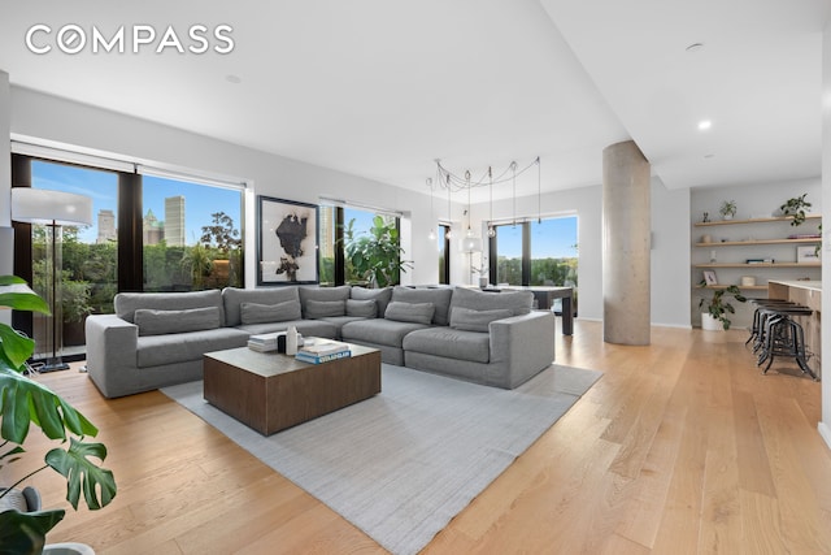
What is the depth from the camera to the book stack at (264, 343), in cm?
304.3
